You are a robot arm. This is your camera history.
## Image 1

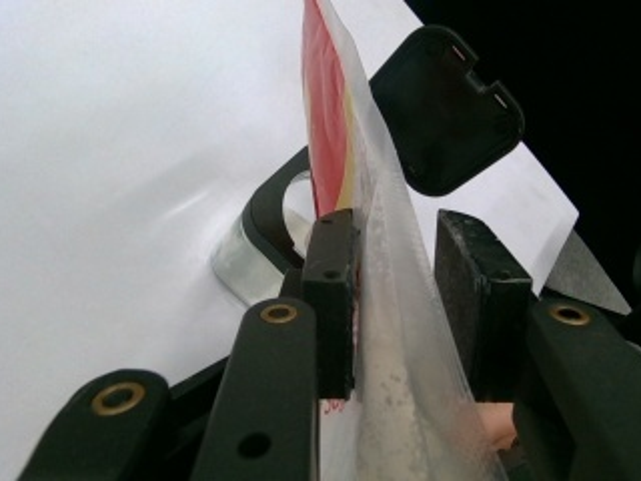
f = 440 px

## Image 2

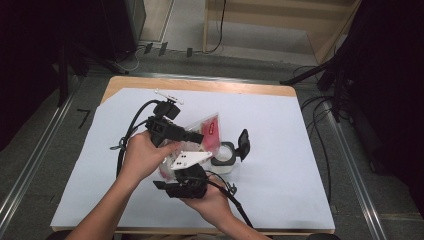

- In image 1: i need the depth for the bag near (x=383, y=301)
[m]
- about 0.084 meters
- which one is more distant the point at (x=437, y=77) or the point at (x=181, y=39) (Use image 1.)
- the point at (x=181, y=39)
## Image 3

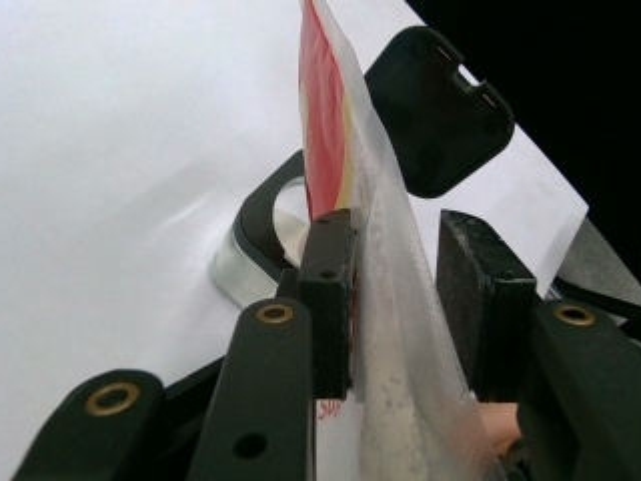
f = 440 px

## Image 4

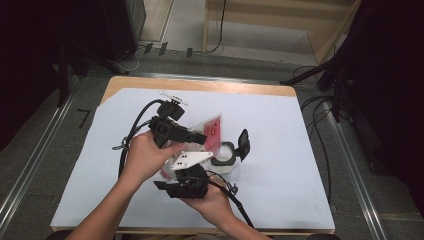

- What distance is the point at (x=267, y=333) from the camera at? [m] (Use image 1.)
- about 0.071 meters
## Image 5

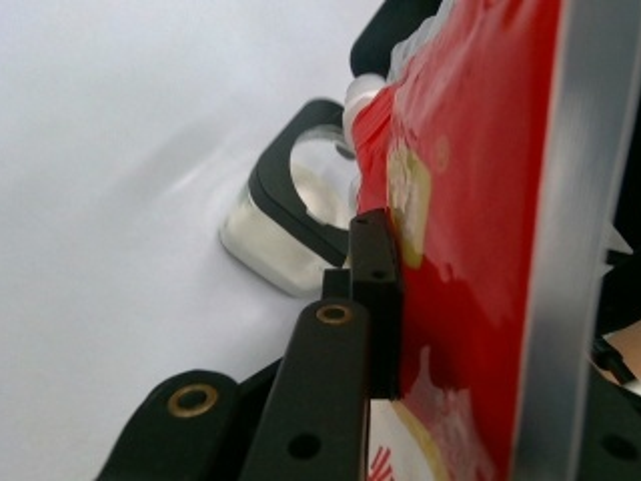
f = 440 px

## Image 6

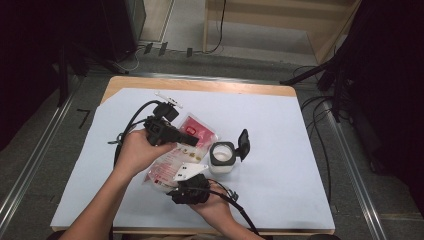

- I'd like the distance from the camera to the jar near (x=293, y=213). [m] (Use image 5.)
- about 0.195 meters
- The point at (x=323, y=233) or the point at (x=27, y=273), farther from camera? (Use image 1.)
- the point at (x=27, y=273)
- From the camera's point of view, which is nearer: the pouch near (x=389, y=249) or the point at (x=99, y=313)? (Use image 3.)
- the pouch near (x=389, y=249)
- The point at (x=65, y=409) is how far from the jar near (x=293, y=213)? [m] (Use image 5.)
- about 0.138 meters
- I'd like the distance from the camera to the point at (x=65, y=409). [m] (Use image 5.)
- about 0.206 meters
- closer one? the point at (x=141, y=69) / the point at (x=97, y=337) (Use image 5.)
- the point at (x=97, y=337)
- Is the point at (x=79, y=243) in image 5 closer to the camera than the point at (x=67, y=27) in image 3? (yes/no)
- yes
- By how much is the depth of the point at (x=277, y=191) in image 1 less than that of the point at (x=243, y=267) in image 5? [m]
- 0.050 meters
